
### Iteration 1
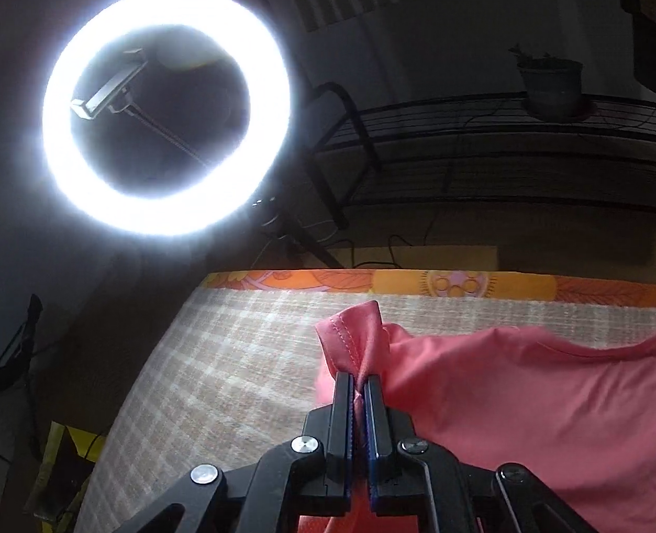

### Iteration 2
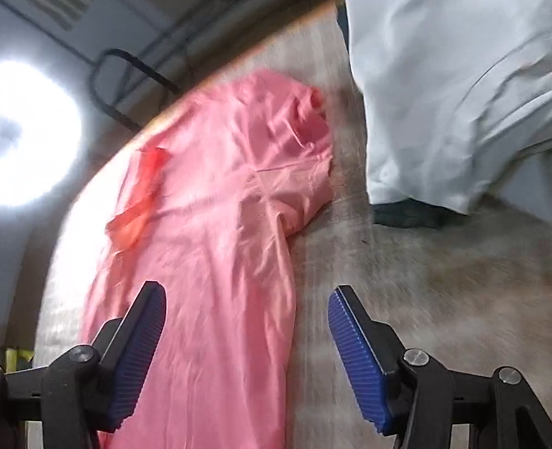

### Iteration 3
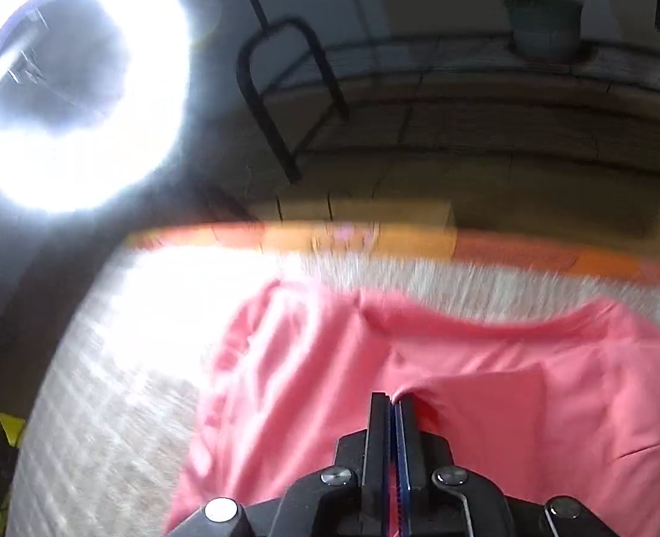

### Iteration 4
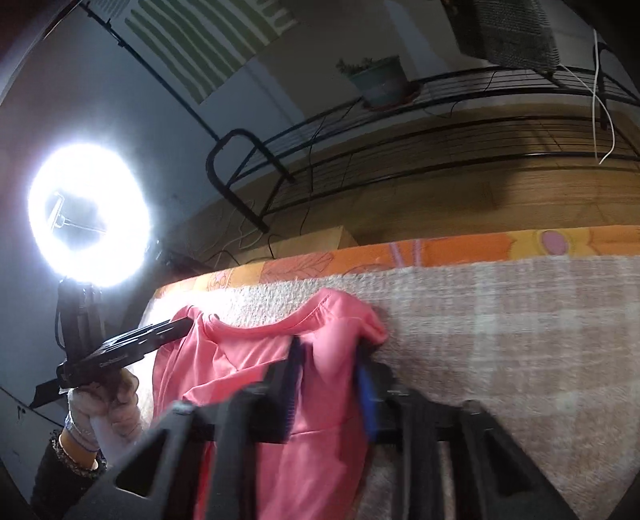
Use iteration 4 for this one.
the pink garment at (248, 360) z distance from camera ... 153 mm
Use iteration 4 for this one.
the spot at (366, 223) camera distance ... 666 mm
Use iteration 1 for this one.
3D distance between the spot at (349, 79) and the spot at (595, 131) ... 899 mm
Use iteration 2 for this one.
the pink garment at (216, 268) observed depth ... 274 mm
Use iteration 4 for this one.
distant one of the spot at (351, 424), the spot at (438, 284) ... the spot at (438, 284)
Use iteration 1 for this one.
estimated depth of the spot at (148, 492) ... 227 mm
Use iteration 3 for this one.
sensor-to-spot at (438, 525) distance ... 56 mm
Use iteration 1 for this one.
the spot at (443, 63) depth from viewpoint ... 877 mm
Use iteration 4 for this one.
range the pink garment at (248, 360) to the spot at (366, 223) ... 579 mm
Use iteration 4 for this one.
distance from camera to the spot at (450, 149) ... 616 mm
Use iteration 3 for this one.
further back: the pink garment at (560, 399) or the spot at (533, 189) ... the spot at (533, 189)
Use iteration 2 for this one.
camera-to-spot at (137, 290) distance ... 337 mm
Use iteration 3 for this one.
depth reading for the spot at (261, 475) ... 159 mm
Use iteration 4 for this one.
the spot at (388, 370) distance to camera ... 91 mm
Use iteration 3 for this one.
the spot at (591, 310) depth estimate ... 146 mm
